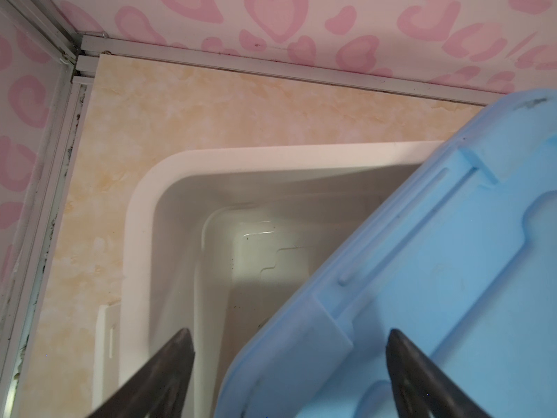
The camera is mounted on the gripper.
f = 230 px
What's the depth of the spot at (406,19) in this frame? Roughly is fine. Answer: ~27 centimetres
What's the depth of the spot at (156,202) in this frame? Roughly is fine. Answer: ~12 centimetres
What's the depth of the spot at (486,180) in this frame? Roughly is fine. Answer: ~11 centimetres
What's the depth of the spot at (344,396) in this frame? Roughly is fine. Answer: ~9 centimetres
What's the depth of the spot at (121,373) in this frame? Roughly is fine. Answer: ~11 centimetres
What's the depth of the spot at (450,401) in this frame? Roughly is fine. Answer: ~6 centimetres
